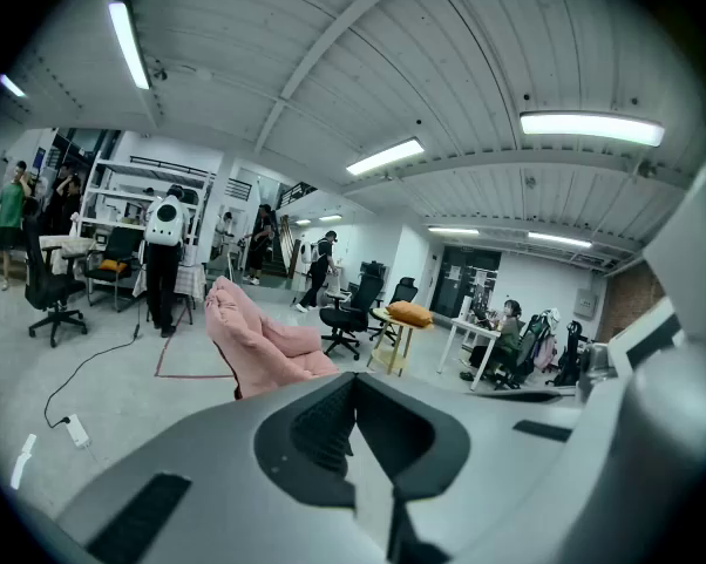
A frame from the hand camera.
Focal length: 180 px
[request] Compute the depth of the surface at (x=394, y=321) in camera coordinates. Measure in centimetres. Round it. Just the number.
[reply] 138
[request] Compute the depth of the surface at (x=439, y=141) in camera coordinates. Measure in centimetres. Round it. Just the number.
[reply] 178
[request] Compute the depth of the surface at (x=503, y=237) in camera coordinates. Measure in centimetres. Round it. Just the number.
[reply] 361
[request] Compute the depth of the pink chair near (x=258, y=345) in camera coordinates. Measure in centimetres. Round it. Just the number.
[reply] 35
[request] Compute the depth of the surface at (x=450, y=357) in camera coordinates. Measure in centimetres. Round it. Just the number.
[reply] 266
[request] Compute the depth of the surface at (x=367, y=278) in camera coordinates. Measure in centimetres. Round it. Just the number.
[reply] 233
